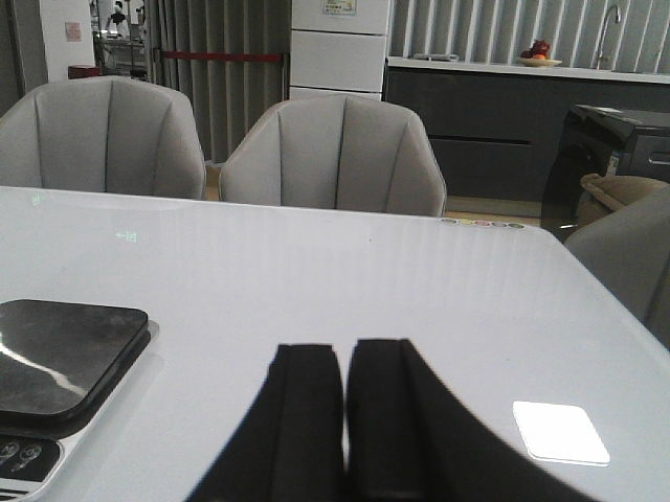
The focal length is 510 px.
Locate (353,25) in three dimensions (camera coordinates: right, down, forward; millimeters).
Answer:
(122, -1218, 2957)

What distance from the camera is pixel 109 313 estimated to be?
45.0 centimetres

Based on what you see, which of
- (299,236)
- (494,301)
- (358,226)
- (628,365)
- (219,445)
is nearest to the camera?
(219,445)

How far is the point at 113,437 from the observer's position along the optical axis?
1.197 ft

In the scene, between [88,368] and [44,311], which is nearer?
[88,368]

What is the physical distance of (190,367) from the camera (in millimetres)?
446

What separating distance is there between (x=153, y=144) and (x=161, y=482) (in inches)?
36.37

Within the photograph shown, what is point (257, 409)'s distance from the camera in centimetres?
8.7

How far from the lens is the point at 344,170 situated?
45.50 inches

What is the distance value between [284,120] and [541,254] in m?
0.635

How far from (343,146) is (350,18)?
81.67 inches

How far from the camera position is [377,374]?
100mm

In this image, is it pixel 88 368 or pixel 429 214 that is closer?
pixel 88 368

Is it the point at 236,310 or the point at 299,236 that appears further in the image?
the point at 299,236

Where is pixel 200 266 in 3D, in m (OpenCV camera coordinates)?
(-0.164, 0.034, 0.645)

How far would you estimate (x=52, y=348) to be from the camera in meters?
0.396

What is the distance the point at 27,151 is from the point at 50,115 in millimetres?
92

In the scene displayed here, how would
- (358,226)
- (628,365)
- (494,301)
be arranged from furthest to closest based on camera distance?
(358,226) → (494,301) → (628,365)

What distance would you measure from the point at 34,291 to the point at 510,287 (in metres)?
0.546

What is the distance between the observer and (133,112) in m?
1.147

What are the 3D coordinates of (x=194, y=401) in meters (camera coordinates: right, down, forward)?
(-0.108, 0.127, 0.405)

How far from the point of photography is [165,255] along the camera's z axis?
666 mm

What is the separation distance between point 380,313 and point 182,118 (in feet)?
2.494
